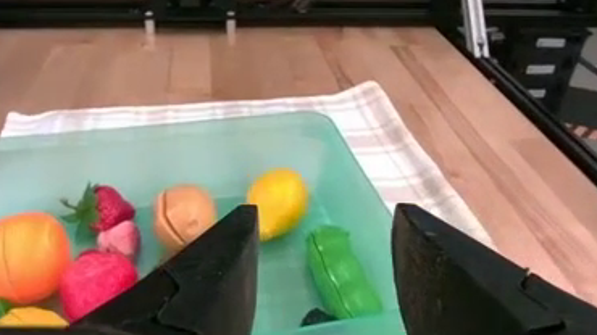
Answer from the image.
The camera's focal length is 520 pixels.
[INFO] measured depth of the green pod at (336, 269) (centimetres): 32.1
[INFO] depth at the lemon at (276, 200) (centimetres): 35.7
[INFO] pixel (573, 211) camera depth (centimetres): 43.4
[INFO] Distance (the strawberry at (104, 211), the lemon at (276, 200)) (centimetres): 11.6
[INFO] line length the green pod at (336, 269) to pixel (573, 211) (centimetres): 23.2
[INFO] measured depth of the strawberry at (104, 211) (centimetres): 34.8
